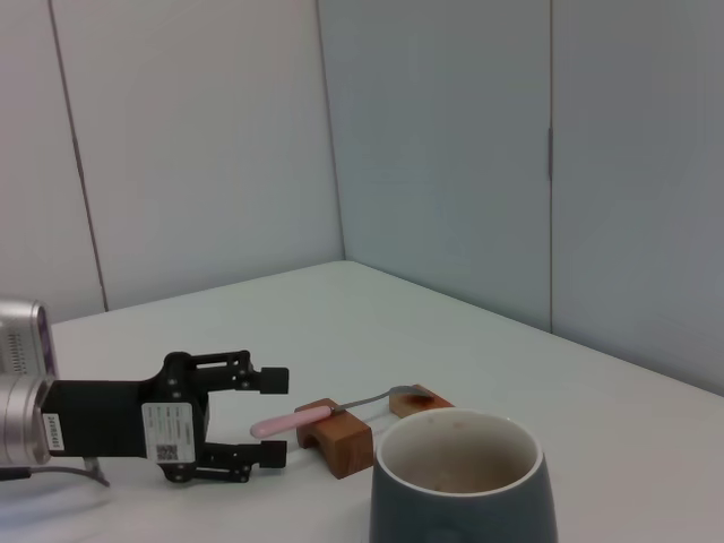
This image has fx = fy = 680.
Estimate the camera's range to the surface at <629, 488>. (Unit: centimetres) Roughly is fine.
44 cm
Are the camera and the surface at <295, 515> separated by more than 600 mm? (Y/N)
N
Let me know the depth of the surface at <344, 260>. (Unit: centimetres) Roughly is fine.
102 cm
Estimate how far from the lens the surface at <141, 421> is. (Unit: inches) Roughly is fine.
17 in
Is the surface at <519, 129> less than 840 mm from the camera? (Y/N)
Y
